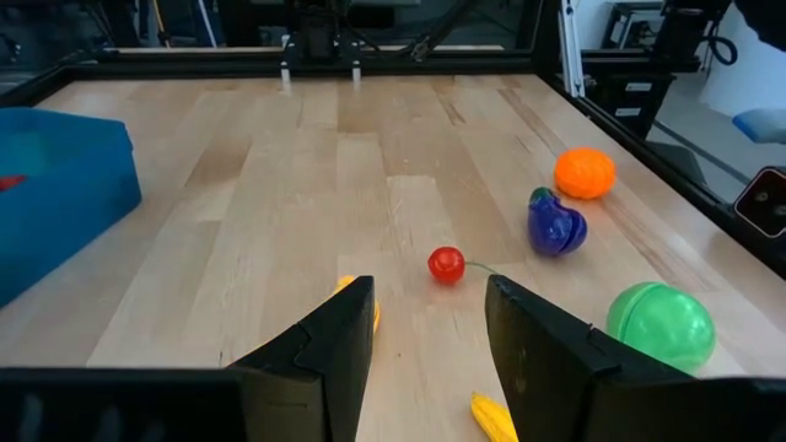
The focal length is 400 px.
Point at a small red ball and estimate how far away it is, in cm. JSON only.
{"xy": [446, 259], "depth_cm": 26.5}
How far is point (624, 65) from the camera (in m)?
0.663
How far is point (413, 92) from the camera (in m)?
0.571
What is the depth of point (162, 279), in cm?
27.3
